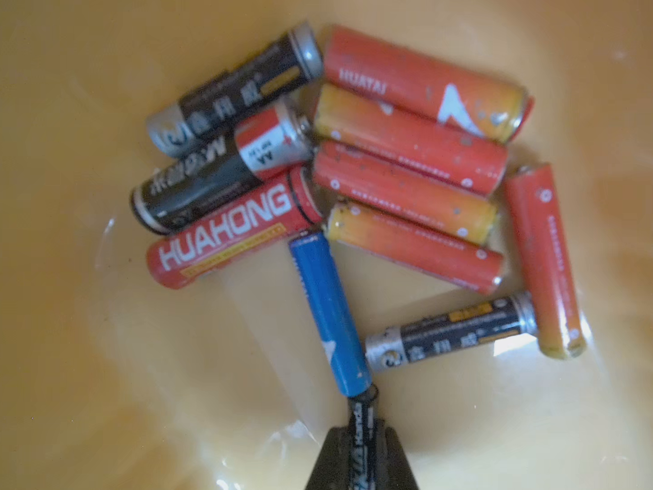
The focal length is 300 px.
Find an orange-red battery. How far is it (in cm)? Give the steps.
Position in the image: (445, 153)
Edge pixels: (317, 105), (503, 174)
Size in pixels = sqrt((503 - 317)**2 + (174 - 105)**2) = 198 px
True size ~ 4.2 cm
Depth = focal length * true size / size in pixels = 300 * 4.2 / 198 = 6.4 cm
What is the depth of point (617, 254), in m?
0.070
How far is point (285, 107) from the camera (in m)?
0.066
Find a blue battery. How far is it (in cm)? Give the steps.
Position in the image: (309, 248)
Edge pixels: (305, 234), (358, 394)
Size in pixels = sqrt((358 - 305)**2 + (394 - 234)**2) = 169 px
True size ~ 4.2 cm
Depth = focal length * true size / size in pixels = 300 * 4.2 / 169 = 7.5 cm
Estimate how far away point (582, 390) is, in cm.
8.0
